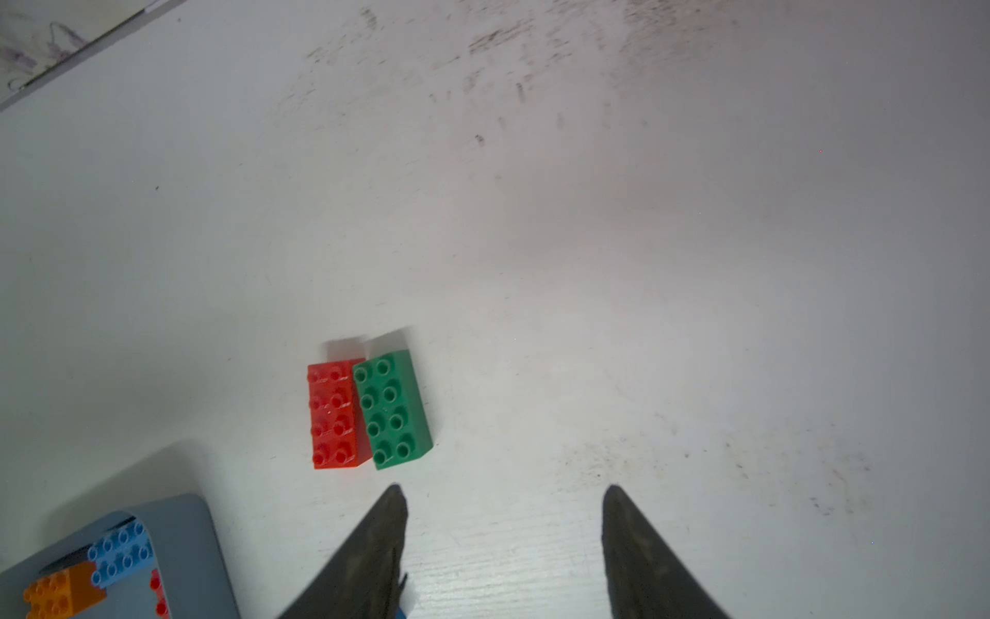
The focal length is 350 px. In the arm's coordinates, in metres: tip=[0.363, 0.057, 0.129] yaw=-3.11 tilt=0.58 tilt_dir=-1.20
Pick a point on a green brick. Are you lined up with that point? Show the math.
Green brick: pixel (390, 401)
Spot straight below the gripper: (541, 412)
Gap right in the image ≈ -0.091 m
Gap up in the image ≈ 0.006 m
Image right, in the arm's axes = (cos(yaw), sin(yaw)) = (cos(-3.11), sin(-3.11)) = (-1.000, -0.032)
Image up, in the arm's axes = (-sin(yaw), cos(yaw)) = (0.032, -1.000)
Move = gap right × image right + gap up × image up = -0.091 × (-1.000, -0.032) + 0.006 × (0.032, -1.000) = (0.091, -0.003) m
Goal = tip + move = (0.363, 0.057) + (0.091, -0.003) = (0.454, 0.054) m
Distance to move = √(0.091² + (-0.003)²) = 0.091 m
Lined up (within 0.02 m)? 0.091 ≥ 0.02, so no
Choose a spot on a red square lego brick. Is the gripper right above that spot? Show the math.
Red square lego brick: pixel (342, 448)
Spot straight below the gripper: (541, 412)
Gap right in the image ≈ -0.125 m
Gap up in the image ≈ -0.024 m
Image right, in the arm's axes = (cos(yaw), sin(yaw)) = (cos(-3.11), sin(-3.11)) = (-1.000, -0.032)
Image up, in the arm's axes = (-sin(yaw), cos(yaw)) = (0.032, -1.000)
Move = gap right × image right + gap up × image up = -0.125 × (-1.000, -0.032) + (-0.024) × (0.032, -1.000) = (0.124, 0.028) m
Goal = tip + move = (0.363, 0.057) + (0.124, 0.028) = (0.487, 0.085) m
Distance to move = √(0.124² + 0.028²) = 0.127 m
Lined up (within 0.02 m)? 0.127 ≥ 0.02, so no
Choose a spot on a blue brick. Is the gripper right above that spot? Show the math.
Blue brick: pixel (121, 553)
Spot straight below the gripper: (541, 412)
Gap right in the image ≈ -0.299 m
Gap up in the image ≈ -0.105 m
Image right, in the arm's axes = (cos(yaw), sin(yaw)) = (cos(-3.11), sin(-3.11)) = (-1.000, -0.032)
Image up, in the arm's axes = (-sin(yaw), cos(yaw)) = (0.032, -1.000)
Move = gap right × image right + gap up × image up = -0.299 × (-1.000, -0.032) + (-0.105) × (0.032, -1.000) = (0.296, 0.115) m
Goal = tip + move = (0.363, 0.057) + (0.296, 0.115) = (0.659, 0.172) m
Distance to move = √(0.296² + 0.115²) = 0.318 m
Lined up (within 0.02 m)? 0.318 ≥ 0.02, so no
